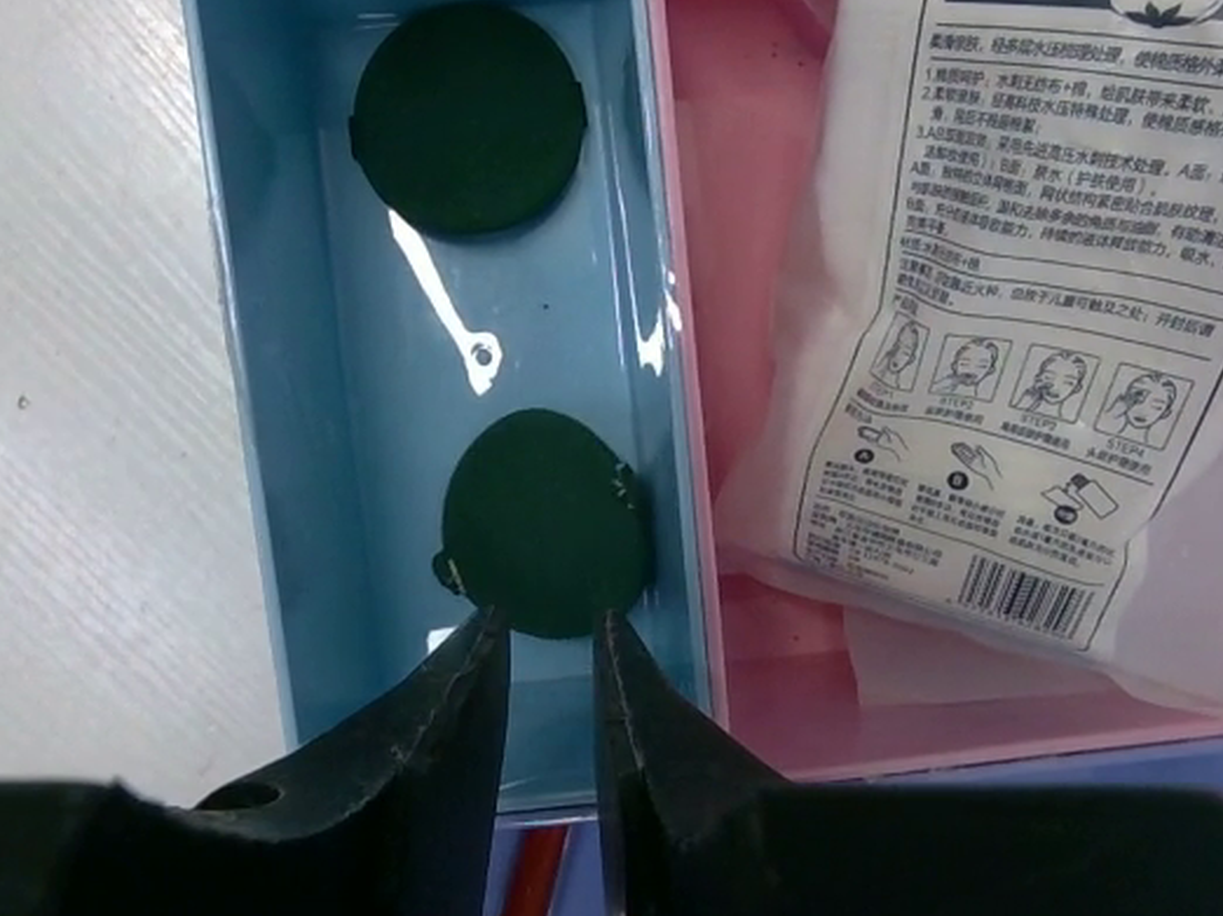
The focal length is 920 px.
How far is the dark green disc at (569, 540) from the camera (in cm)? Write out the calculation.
Actual span ~ 5.0 cm
Endpoints: (456, 468), (644, 587)
Span in pixels = sqrt((644 - 456)**2 + (587 - 468)**2) = 222 px
Depth = focal length * actual span / span in pixels = 920 * 5.0 / 222 = 20.7 cm
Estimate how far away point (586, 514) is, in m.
0.21
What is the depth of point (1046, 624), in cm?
15.7
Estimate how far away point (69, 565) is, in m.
0.23
